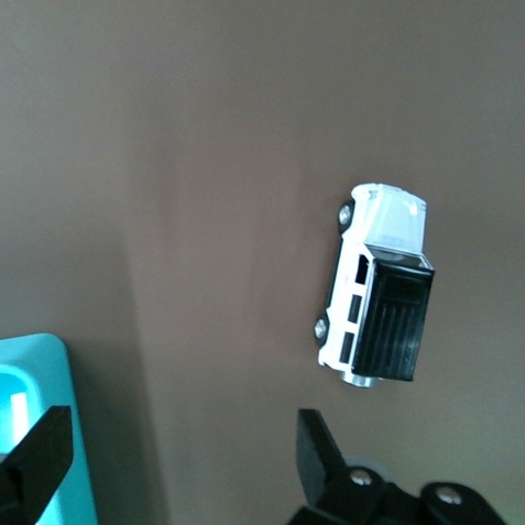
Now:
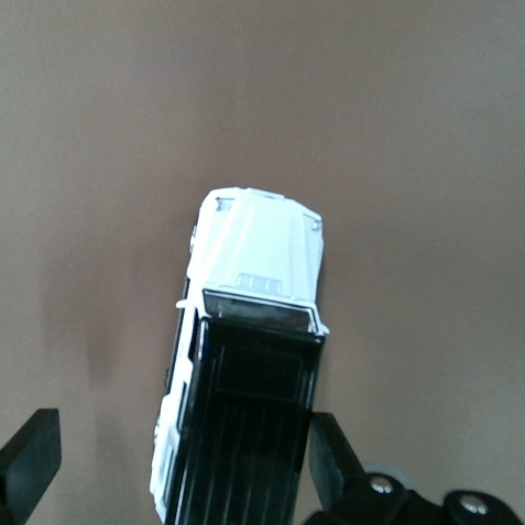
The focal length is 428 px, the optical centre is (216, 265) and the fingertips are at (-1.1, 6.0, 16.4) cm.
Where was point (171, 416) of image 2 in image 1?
[340, 315]
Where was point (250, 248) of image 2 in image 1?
[388, 221]
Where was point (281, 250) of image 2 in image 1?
[405, 222]
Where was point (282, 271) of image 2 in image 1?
[405, 234]
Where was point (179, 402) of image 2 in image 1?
[350, 306]
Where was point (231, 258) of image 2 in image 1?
[378, 226]
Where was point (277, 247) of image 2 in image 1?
[403, 220]
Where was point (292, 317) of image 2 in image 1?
[412, 260]
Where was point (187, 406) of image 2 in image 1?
[365, 306]
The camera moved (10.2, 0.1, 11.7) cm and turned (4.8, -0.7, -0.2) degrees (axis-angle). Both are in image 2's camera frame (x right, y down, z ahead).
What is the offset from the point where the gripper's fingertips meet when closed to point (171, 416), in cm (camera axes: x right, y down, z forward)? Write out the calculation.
Match in image 1: (340, 315)
Lens distortion: small
Without the rotation = (340, 315) rotated by (-4.8, 0.7, 0.2) degrees = (347, 352)
Parallax in x = 347 − 171 = 176 px
Pixels from centre = 347 − 216 = 131 px
Depth = (focal length × move right − pixels from centre × move ahead) ÷ parallax = (428 × 10.2 − 131 × 11.7) ÷ 176 = (4365.6 − 1532.7) ÷ 176 = 2832.9 ÷ 176 = 16.1 cm
Right of the camera = (x − centre x) × depth ÷ focal length = (171 − 216) × 16.1 ÷ 428 = -1.7 cm
Down from the camera = (y − centre y) × depth ÷ focal length = (416 − 265) × 16.1 ÷ 428 = 5.7 cm
From the fingertips = (right, down, depth) − fingertips = (-1.7, 5.7, 16.1) − (-1.1, 6.0, 16.4) = (-0.6, -0.3, -0.3) cm
Between the fingers? yes
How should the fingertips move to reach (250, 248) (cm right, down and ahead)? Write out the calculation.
Match in image 1: (388, 221)
Lens distortion: small
Without the rotation = (388, 221) rotated by (-4.8, 0.7, 0.2) degrees = (393, 257)
Parallax in x = 393 − 250 = 143 px
Pixels from centre = 393 − 216 = 177 px
Depth = (focal length × move right − pixels from centre × move ahead) ÷ parallax = (428 × 10.2 − 177 × 11.7) ÷ 143 = (4365.6 − 2070.9) ÷ 143 = 2294.7 ÷ 143 = 16.0 cm
Right of the camera = (x − centre x) × depth ÷ focal length = (250 − 216) × 16.0 ÷ 428 = 1.3 cm
Down from the camera = (y − centre y) × depth ÷ focal length = (248 − 265) × 16.0 ÷ 428 = -0.6 cm
From the fingertips = (right, down, depth) − fingertips = (1.3, -0.6, 16.0) − (-1.1, 6.0, 16.4) = (2.4, -6.6, -0.4) cm
Between the fingers? no
